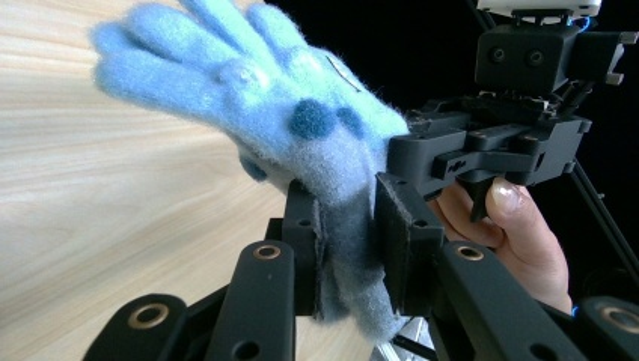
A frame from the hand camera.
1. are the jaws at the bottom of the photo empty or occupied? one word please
occupied
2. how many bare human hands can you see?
there's one bare human hand in view.
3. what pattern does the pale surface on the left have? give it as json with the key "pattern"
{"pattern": "wood grain"}
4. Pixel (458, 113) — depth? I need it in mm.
185mm
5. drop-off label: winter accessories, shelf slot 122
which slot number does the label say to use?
the label says slot 122.
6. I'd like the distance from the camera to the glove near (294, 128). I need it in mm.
84mm
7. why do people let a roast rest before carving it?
resting lets the juices settle so the meat stays moist when it's cut.
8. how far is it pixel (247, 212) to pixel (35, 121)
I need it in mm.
163mm
